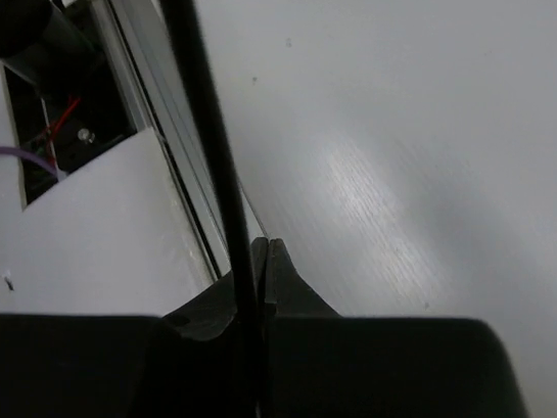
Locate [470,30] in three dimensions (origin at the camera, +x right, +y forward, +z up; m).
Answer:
(0.131, 0.265, 0.122)

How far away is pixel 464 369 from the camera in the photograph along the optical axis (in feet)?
0.10

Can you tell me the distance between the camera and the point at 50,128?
345 millimetres

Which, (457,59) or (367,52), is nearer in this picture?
(457,59)

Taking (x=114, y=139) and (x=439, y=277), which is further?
(x=114, y=139)

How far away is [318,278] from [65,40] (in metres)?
0.28

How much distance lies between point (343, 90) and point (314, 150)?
0.165ft

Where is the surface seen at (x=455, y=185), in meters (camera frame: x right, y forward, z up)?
(0.103, 0.231, 0.014)

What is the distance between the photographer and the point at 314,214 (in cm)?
25.2

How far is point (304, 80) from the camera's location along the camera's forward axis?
29.2cm

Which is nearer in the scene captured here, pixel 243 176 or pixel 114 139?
pixel 243 176

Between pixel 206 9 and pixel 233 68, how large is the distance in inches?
3.17

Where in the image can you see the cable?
(204, 108)

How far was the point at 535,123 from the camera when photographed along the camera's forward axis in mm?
230

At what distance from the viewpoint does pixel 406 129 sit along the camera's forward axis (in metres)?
0.25

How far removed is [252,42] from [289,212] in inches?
6.06

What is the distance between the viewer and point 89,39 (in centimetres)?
36.6

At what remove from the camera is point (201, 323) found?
7.4 centimetres
